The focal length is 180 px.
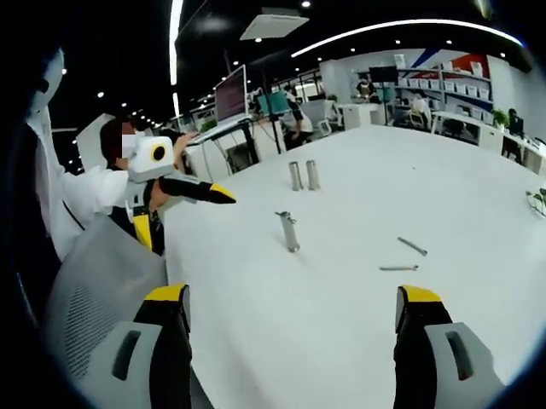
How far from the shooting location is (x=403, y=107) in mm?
3161

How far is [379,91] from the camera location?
9.227 ft

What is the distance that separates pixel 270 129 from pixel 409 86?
4273 mm

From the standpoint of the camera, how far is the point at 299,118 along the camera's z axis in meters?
2.188

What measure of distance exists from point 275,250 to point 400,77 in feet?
18.407

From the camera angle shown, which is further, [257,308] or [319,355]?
[257,308]

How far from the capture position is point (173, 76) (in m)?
2.879

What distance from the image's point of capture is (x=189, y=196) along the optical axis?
10.64 inches

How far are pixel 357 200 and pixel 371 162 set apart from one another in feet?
0.692

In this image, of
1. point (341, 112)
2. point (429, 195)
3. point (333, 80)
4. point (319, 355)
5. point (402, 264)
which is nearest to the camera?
point (319, 355)

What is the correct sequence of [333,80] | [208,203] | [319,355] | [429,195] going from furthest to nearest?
1. [333,80]
2. [208,203]
3. [429,195]
4. [319,355]

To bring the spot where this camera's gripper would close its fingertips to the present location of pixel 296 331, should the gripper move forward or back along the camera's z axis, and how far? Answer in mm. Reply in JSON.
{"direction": "forward", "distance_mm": 28}

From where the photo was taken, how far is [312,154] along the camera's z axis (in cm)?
61.5

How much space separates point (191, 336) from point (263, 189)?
365 mm

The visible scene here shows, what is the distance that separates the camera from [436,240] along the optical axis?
0.193 m

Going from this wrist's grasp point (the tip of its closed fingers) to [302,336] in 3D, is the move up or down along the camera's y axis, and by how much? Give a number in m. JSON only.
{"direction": "down", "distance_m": 0.067}

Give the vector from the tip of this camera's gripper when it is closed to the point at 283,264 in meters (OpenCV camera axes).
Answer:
(-0.005, 0.015, 0.112)

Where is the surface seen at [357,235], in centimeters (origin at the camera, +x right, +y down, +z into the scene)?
(10.9, 4.0, 25.0)

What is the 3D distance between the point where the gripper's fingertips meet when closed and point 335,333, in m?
0.079

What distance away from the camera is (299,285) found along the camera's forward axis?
8.04 inches

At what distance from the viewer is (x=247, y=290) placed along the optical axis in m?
0.210

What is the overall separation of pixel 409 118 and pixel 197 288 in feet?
14.781

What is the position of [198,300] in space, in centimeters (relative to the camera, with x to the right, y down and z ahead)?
(-11.8, 12.7, 20.6)

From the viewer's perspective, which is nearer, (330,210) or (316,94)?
(330,210)

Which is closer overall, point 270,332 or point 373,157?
point 270,332

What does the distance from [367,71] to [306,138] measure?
3961 millimetres

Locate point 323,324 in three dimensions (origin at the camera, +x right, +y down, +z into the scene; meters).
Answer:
(0.040, 0.119, 0.155)
